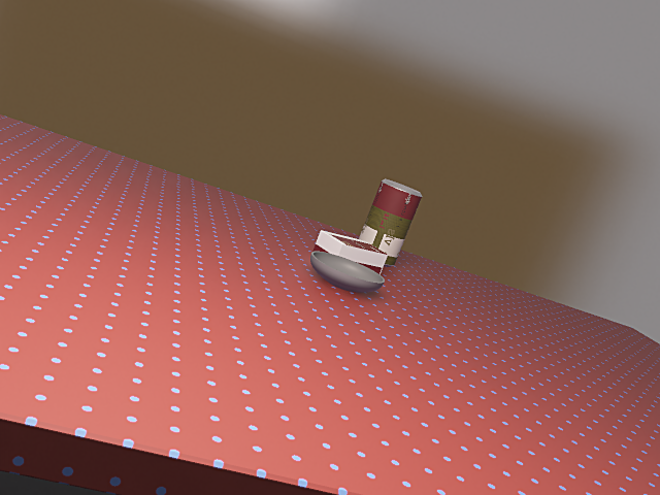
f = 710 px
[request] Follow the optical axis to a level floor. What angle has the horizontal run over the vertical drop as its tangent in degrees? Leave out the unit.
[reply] 80
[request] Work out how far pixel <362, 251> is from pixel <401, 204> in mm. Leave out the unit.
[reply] 136
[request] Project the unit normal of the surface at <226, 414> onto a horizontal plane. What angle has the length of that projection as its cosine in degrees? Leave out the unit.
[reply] 90
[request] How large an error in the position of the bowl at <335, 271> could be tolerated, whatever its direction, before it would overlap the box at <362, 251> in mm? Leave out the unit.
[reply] 41
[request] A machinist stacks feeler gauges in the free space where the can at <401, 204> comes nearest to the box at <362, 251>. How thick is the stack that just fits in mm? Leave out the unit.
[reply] 45
